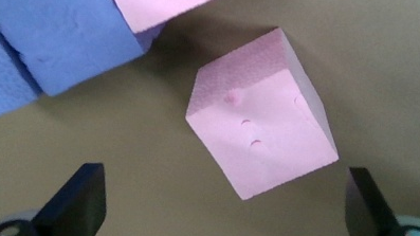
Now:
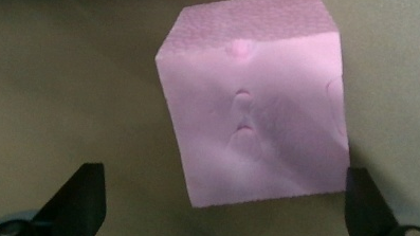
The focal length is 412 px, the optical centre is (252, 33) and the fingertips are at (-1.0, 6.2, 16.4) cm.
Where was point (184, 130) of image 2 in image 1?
[219, 154]
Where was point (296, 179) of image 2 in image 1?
[300, 163]
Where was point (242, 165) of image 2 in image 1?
[263, 165]
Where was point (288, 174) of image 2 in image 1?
[293, 162]
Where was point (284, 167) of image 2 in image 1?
[289, 159]
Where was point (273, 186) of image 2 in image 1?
[287, 172]
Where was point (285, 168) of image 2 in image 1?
[290, 159]
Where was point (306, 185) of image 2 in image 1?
[308, 165]
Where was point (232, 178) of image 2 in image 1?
[260, 175]
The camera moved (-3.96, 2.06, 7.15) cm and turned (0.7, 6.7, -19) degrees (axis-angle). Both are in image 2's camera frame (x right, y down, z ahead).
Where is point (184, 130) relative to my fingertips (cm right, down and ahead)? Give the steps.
In image 1: (219, 154)
Lens distortion: small
Corrected for the turn = (219, 154) rotated by (-0.7, -6.7, 19) degrees = (131, 136)
Parallax in x = 131 - 184 = -53 px
Pixels from centre = 131 - 252 = -121 px
Depth = (focal length * move right - pixels from centre * move ahead) / parallax = (412 * (-3.96) - (-121) * 7.15) / (-53) = (-1631.52 - (-865.15)) / (-53) = -766.37 / (-53) = 14.5 cm
Right of the camera = (x - centre x) * depth / focal length = (184 - 252) * 14.5 / 412 = -2.4 cm
Down from the camera = (y - centre y) * depth / focal length = (130 - 33) * 14.5 / 412 = 3.4 cm
Offset = (right, down, depth) - fingertips = (-2.4, 3.4, 14.5) - (-1.0, 6.2, 16.4) = (-1.4, -2.8, -1.9) cm
Between the fingers? no
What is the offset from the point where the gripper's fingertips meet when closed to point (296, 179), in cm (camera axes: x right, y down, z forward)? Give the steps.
In image 1: (300, 163)
Lens distortion: small
Corrected for the turn = (300, 163) rotated by (-0.7, -6.7, 19) degrees = (207, 169)
Parallax in x = 207 - 296 = -89 px
Pixels from centre = 207 - 252 = -45 px
Depth = (focal length * move right - pixels from centre * move ahead) / parallax = (412 * (-3.96) - (-45) * 7.15) / (-89) = (-1631.52 - (-321.75)) / (-89) = -1309.77 / (-89) = 14.7 cm
Right of the camera = (x - centre x) * depth / focal length = (296 - 252) * 14.7 / 412 = 1.6 cm
Down from the camera = (y - centre y) * depth / focal length = (179 - 33) * 14.7 / 412 = 5.2 cm
Offset = (right, down, depth) - fingertips = (1.6, 5.2, 14.7) - (-1.0, 6.2, 16.4) = (2.6, -1.0, -1.7) cm
Between the fingers? maybe
